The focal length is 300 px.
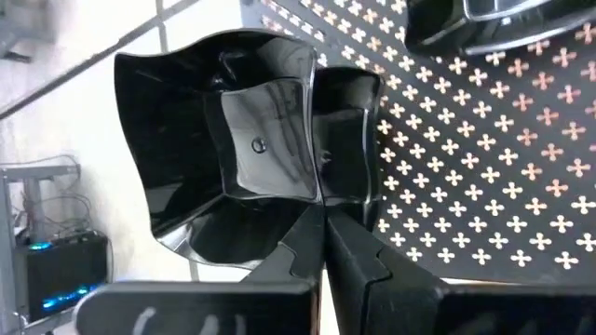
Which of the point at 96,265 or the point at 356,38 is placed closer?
the point at 356,38

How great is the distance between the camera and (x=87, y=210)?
224.2 centimetres

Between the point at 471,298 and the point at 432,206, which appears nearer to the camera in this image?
the point at 471,298

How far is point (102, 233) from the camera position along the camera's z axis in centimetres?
216.3

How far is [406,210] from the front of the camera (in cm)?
17.0

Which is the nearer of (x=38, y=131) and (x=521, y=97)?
(x=521, y=97)

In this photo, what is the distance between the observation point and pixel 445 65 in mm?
155

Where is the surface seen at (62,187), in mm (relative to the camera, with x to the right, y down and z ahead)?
(-1867, 133, 2343)

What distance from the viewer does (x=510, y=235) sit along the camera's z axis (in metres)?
0.143

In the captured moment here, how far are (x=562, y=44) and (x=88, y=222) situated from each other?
2740 mm

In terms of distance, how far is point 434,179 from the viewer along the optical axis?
0.531ft

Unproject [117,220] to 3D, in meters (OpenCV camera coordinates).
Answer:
(-1.258, 0.341, 2.061)

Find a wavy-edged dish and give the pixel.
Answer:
(248, 153)

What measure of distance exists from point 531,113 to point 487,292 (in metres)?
0.136

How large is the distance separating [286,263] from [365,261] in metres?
0.018

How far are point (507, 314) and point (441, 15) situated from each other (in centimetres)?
13.6

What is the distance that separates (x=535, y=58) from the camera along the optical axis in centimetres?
13.3

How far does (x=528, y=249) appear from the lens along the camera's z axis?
0.139 meters
